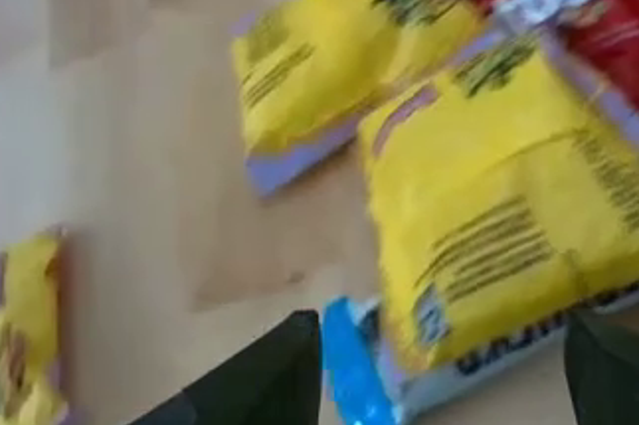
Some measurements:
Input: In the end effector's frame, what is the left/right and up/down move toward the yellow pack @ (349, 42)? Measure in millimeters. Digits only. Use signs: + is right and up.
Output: (-21, +43)
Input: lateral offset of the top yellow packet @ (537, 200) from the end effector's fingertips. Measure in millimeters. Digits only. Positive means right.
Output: +20
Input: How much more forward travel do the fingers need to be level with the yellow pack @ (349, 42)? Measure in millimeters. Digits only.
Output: 85
